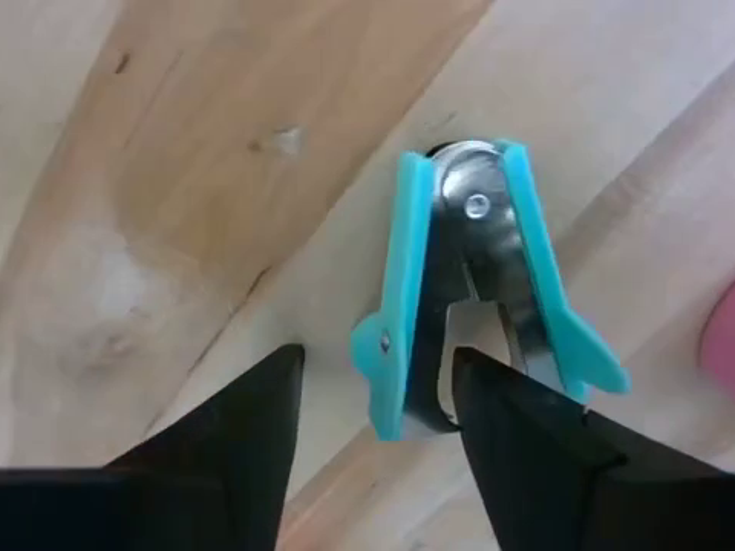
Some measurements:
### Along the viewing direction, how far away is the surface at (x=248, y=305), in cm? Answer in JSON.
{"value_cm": 9.9}

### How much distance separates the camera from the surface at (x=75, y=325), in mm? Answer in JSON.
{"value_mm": 93}

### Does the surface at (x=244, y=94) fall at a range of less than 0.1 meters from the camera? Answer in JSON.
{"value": true}

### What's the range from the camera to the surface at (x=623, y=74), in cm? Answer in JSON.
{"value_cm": 9.1}

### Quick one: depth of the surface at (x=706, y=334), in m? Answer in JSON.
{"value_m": 0.132}

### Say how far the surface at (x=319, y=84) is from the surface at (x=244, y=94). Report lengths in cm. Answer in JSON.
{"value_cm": 1.2}

